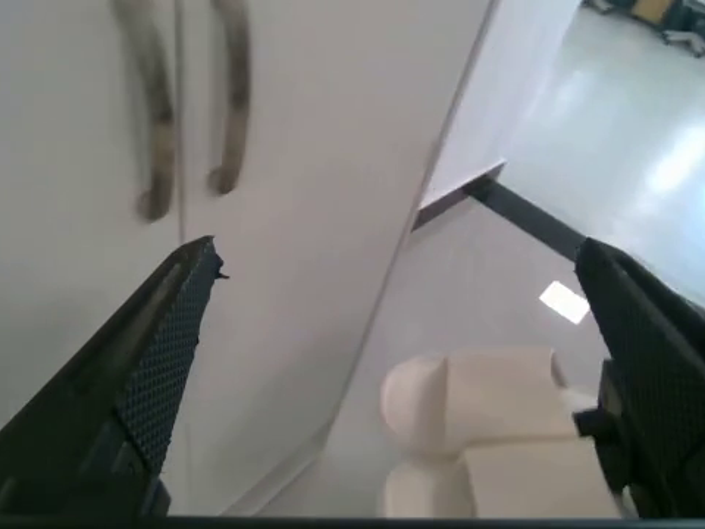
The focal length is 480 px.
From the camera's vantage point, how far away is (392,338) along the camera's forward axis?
1106 millimetres

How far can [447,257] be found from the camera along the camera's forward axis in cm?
137.9

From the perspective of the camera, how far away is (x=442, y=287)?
1283 millimetres

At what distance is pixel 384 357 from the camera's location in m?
1.06

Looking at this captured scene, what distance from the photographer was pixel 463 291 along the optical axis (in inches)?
50.83

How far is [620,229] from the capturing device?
1948 mm

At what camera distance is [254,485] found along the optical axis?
645 mm
